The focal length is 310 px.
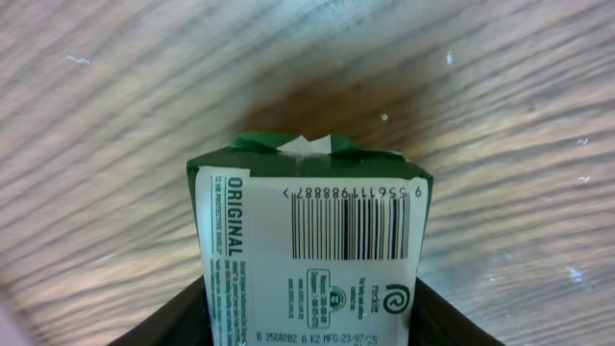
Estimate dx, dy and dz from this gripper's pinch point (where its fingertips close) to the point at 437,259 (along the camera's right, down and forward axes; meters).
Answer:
(0.053, 0.000, 0.028)

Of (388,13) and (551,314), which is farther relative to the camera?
(551,314)

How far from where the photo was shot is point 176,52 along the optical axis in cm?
10.6

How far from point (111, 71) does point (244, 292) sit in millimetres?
93

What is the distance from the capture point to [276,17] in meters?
0.100

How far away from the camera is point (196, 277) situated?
0.442 ft

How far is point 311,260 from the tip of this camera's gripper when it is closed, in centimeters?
3.1

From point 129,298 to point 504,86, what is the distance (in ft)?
0.571

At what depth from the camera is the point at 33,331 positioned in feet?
0.500

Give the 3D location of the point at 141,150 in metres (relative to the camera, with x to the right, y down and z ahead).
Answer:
(-0.062, -0.008, 0.119)

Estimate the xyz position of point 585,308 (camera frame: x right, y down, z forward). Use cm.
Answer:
(11.3, 5.5, 12.4)

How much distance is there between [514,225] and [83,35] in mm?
170

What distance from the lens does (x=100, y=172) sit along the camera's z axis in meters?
0.123

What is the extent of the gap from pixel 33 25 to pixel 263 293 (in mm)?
121

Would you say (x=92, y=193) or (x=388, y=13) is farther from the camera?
(x=92, y=193)

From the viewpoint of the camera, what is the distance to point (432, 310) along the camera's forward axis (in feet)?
0.219

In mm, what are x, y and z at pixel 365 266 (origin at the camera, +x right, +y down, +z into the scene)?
(13, 21, 67)

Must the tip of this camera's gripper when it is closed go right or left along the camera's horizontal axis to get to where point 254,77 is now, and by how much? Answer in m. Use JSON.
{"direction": "left", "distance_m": 0.017}

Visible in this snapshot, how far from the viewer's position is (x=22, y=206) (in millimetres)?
131

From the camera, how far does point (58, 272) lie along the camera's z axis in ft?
0.461

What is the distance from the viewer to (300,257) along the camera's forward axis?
0.067 m

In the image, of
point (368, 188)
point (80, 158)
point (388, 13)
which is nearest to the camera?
point (368, 188)

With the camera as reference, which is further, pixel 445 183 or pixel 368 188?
pixel 445 183

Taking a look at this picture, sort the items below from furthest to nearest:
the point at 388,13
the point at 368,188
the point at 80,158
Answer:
1. the point at 80,158
2. the point at 388,13
3. the point at 368,188

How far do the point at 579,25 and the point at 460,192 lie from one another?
0.202 feet

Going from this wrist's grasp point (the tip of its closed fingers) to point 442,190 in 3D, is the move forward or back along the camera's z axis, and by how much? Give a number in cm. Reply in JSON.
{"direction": "forward", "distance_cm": 1.9}

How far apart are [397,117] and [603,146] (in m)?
0.070
